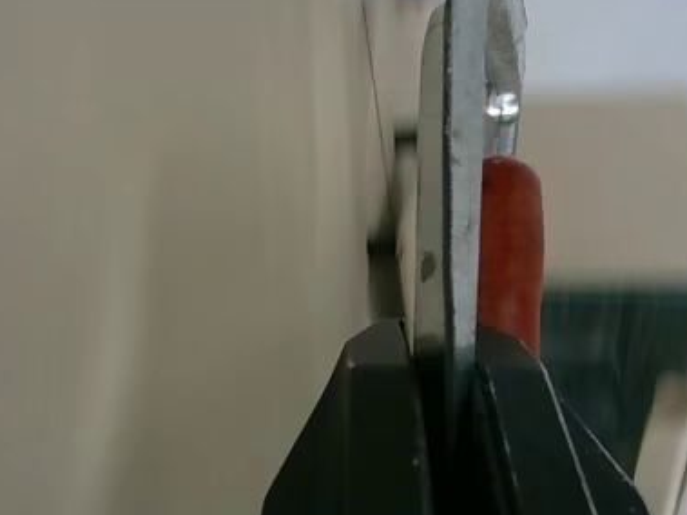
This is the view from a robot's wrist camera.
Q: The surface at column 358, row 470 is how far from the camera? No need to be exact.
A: 0.06 m.
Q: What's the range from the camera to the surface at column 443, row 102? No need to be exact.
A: 0.08 m.
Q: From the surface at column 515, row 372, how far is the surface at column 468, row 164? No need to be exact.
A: 0.02 m.
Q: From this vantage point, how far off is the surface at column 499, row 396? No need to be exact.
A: 0.07 m.
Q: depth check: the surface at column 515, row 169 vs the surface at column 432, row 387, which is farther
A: The surface at column 515, row 169.
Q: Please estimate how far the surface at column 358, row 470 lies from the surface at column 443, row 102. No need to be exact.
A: 0.04 m.
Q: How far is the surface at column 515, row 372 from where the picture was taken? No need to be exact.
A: 0.07 m.
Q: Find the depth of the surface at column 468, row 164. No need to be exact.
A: 0.08 m.
